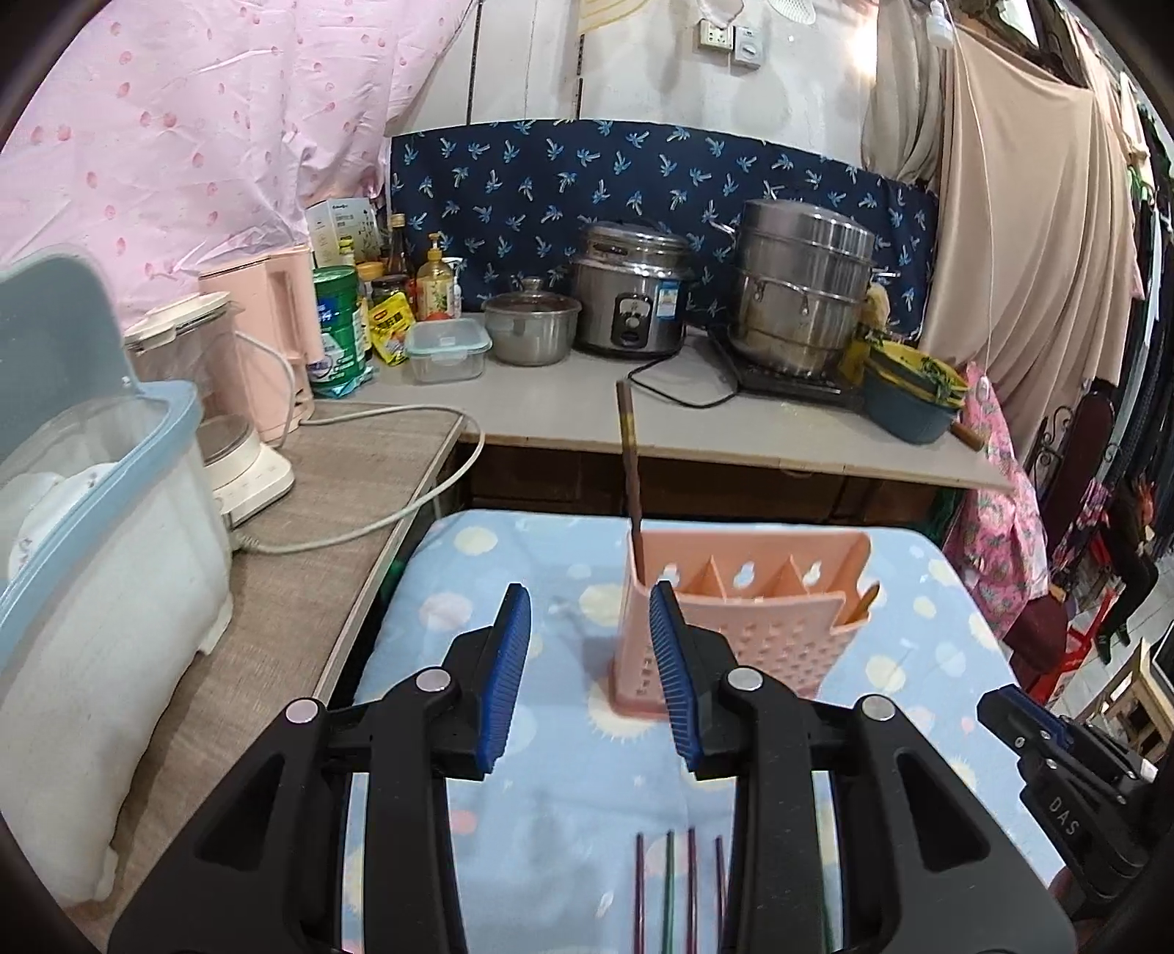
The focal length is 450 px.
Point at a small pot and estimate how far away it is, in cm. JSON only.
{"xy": [532, 323], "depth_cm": 76.8}
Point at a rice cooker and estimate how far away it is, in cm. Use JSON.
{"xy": [629, 279], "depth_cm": 77.5}
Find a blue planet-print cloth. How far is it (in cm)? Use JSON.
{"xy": [544, 836], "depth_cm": 23.3}
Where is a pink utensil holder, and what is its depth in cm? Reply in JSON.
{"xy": [739, 584], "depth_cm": 32.0}
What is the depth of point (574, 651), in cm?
37.1
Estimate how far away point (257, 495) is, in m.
0.371
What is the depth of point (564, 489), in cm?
79.7
